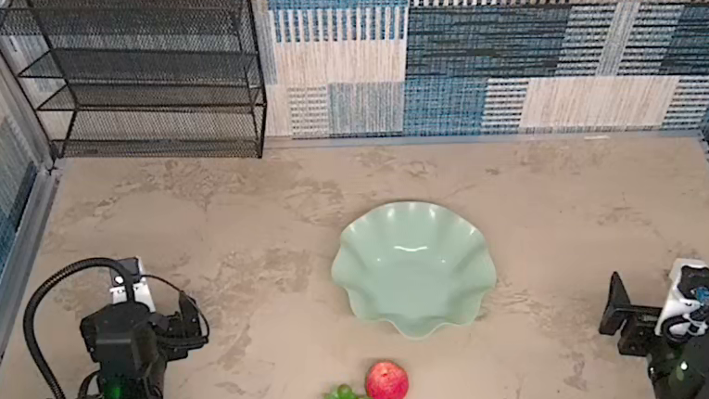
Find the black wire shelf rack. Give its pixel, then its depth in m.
(119, 53), 1.129 m
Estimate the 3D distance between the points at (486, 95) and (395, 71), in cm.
16.9
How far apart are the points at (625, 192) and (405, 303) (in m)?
0.43
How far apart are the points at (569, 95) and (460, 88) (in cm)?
19.4
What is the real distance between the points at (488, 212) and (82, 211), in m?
0.67
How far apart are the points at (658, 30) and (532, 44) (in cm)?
19.7
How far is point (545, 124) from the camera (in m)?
1.26
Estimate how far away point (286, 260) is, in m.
1.08
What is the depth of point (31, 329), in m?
0.72
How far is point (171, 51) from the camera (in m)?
1.13
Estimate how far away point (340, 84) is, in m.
1.19
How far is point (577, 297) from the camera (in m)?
1.03
